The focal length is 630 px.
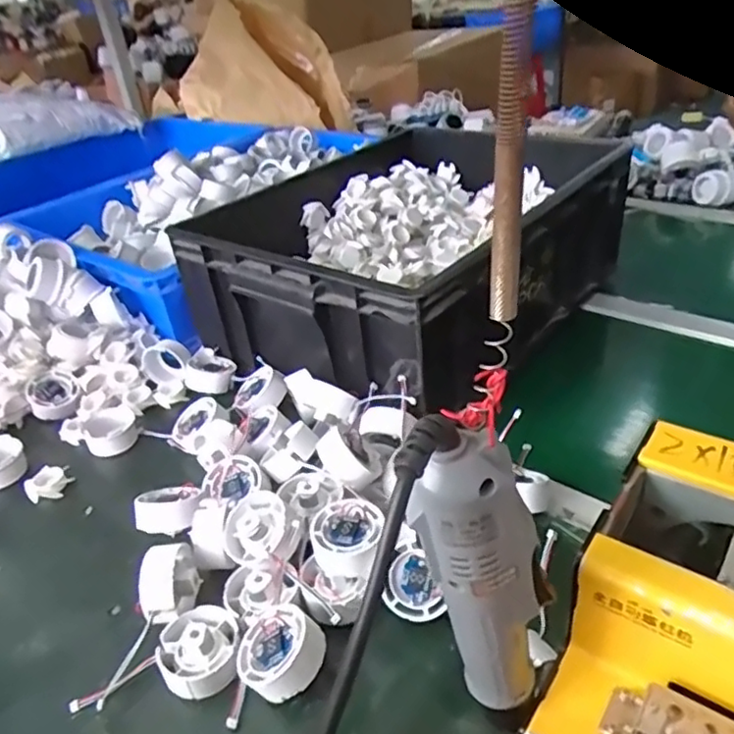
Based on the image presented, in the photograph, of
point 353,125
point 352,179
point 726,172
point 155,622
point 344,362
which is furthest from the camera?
point 353,125

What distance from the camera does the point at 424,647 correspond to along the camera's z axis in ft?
1.40

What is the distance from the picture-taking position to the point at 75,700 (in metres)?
0.42

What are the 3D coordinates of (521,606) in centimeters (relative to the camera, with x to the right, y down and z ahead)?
(6.4, 10.0, 26.3)

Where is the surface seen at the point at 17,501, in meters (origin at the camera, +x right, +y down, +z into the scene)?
(-0.338, 0.130, 0.612)

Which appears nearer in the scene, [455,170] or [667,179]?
[455,170]

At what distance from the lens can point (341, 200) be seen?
825 millimetres

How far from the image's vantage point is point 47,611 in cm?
49.6

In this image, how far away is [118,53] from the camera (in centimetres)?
170.7

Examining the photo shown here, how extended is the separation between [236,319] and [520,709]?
1.563ft

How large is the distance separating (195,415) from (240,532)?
0.636 ft

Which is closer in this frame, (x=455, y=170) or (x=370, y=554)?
(x=370, y=554)

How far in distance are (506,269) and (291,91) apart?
1363 millimetres

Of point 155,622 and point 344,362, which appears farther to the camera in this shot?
point 344,362

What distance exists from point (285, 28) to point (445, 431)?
156.7 cm

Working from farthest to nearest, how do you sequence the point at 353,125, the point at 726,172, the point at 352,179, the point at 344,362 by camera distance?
the point at 353,125
the point at 726,172
the point at 352,179
the point at 344,362

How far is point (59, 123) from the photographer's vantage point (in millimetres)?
1276

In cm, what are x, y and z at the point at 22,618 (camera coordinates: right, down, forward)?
(-26.9, 19.6, 49.5)

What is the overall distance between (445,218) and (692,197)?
1.493 ft

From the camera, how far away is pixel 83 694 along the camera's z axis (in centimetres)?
42.5

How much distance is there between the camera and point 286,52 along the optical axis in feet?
4.87

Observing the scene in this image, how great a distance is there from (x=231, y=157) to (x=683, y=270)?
31.47 inches

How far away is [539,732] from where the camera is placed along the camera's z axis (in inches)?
11.98
